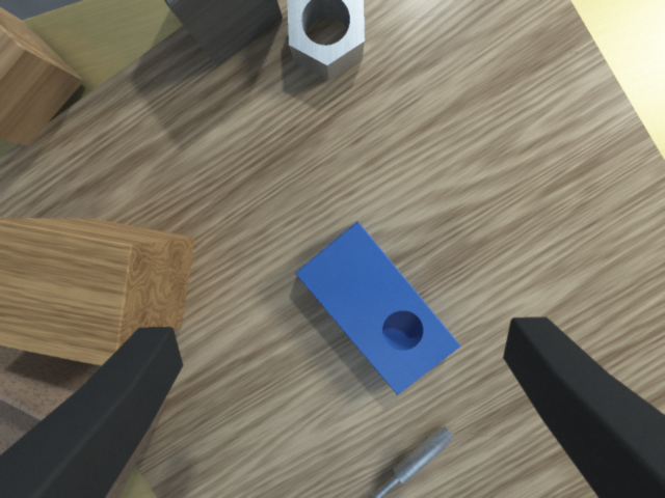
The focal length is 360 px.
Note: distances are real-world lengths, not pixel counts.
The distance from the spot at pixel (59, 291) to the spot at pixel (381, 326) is 125 millimeters.
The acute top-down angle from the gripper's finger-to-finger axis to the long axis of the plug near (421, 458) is 43 deg.
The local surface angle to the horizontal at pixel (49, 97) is 90 deg.
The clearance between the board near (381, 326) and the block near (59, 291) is 54 millimeters.
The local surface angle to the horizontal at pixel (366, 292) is 0 deg.
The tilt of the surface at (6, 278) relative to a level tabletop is 0 deg.
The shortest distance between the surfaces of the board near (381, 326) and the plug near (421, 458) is 32 millimeters.
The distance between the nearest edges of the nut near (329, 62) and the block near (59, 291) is 97 millimeters.
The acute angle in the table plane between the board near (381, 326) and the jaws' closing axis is 52 deg.
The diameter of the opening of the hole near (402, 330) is 18 millimeters.
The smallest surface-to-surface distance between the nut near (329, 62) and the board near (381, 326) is 67 millimeters.
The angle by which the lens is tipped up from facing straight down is 5 deg.
